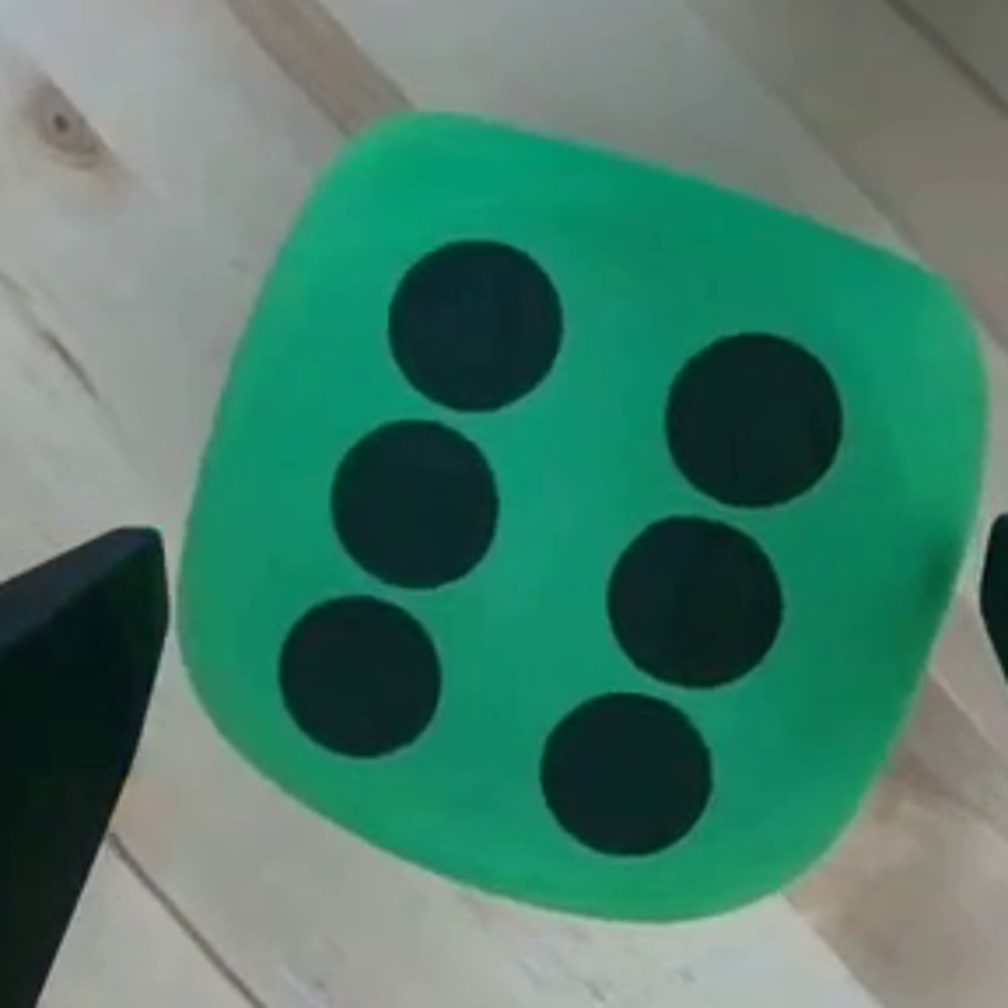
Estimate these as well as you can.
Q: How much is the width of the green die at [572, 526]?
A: around 7.6 cm
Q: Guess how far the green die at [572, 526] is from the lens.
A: around 11.4 cm
